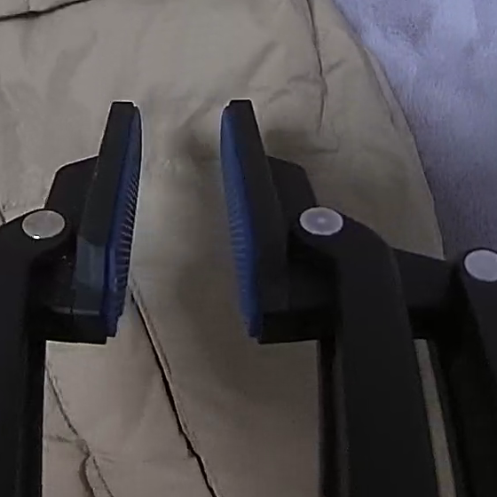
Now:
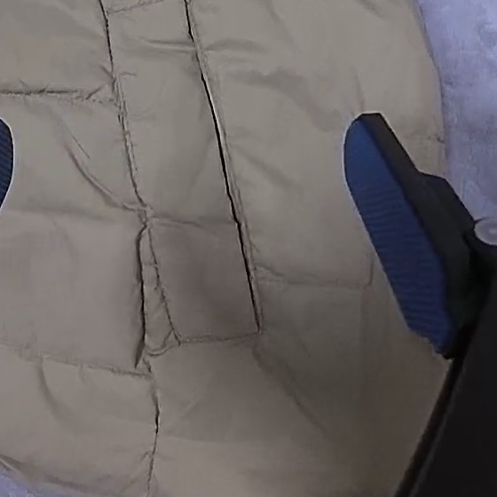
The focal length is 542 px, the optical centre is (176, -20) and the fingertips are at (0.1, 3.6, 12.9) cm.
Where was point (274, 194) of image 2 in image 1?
[234, 439]
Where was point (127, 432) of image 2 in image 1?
out of view
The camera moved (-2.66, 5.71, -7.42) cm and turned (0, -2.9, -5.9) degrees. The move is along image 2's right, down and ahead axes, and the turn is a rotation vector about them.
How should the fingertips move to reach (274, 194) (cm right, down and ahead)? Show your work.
Same point in image 1: (234, 439)
Lens distortion: too large to triangulate
Depth ≈ 19.5 cm
Right of the camera ≈ 3.8 cm
Down from the camera ≈ 8.2 cm
Offset = (right, down, depth) - fingertips = (3.8, 8.2, 19.5) - (0.1, 3.6, 12.9) = (3.7, 4.6, 6.6) cm
If I closed now, would that point be between the fingertips? no
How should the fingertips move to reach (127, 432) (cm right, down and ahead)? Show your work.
Same point in image 1: out of view, so can't triangulate
Depth ≈ 17.9 cm
Right of the camera ≈ -2.2 cm
Down from the camera ≈ 20.2 cm
Offset = (right, down, depth) - fingertips = (-2.2, 20.2, 17.9) - (0.1, 3.6, 12.9) = (-2.3, 16.6, 5.0) cm
If I closed now, would that point be between the fingertips? no
